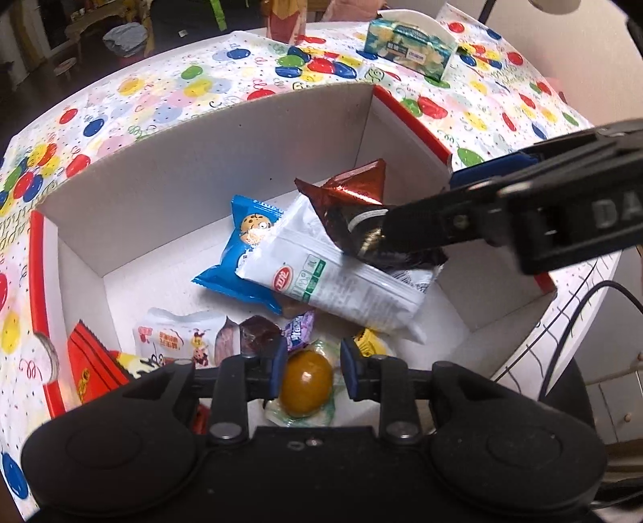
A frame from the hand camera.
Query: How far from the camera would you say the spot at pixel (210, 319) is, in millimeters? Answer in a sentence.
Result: The z-distance from the camera to the spot at pixel (210, 319) is 170 millimeters.
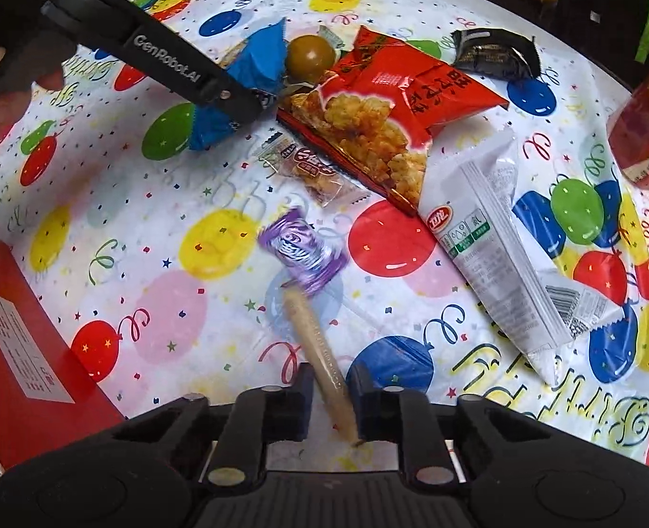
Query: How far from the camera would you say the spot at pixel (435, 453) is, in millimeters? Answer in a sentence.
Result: The z-distance from the camera to the spot at pixel (435, 453) is 61 millimeters.
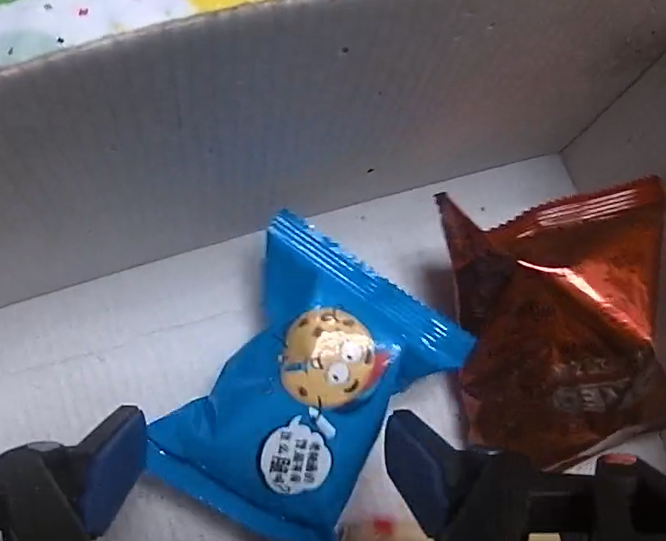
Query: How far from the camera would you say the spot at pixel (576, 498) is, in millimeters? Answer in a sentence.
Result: The z-distance from the camera to the spot at pixel (576, 498) is 92 millimeters.
